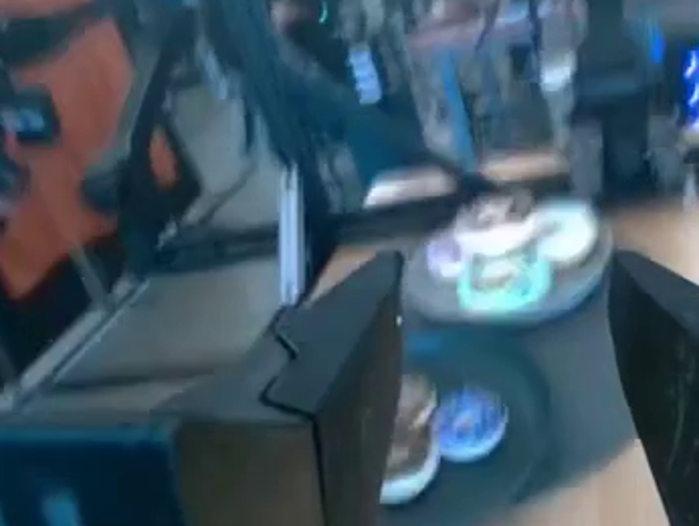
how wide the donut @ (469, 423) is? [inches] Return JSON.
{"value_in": 1.9}
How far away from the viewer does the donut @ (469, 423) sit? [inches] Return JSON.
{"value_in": 16.7}
